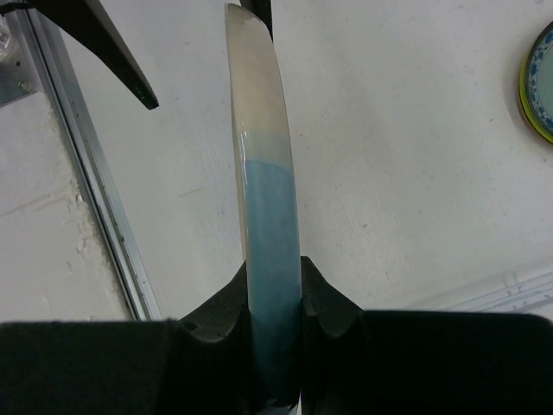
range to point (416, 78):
38.5 centimetres
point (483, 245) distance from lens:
38.1 centimetres
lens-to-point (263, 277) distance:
8.7 centimetres
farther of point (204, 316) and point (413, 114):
Point (413, 114)
